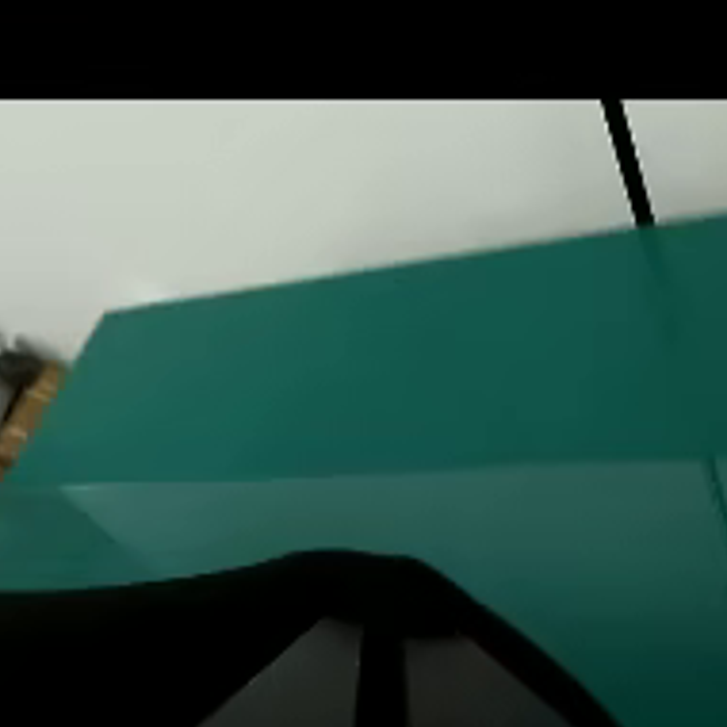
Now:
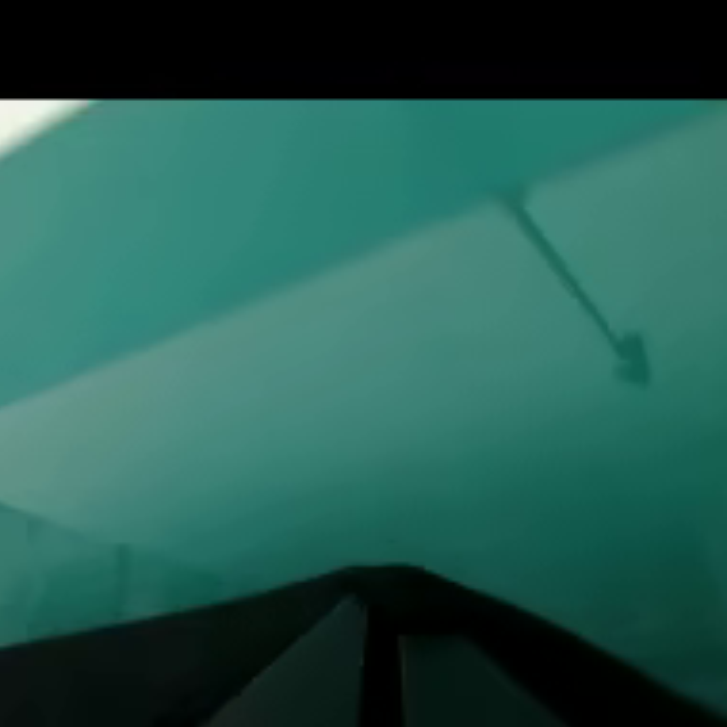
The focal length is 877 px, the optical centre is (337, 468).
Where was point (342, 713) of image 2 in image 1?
on the gripper
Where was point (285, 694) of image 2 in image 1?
on the gripper
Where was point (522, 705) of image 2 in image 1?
on the gripper
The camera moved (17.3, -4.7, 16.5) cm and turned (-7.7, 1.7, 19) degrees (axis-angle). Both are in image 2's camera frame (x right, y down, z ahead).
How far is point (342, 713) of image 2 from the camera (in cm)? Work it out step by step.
In image 1: it moves with the camera, so can't triangulate
Estimated depth ≈ 11.6 cm
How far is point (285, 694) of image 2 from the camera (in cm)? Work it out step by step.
In image 1: it moves with the camera, so can't triangulate
Estimated depth ≈ 12.0 cm
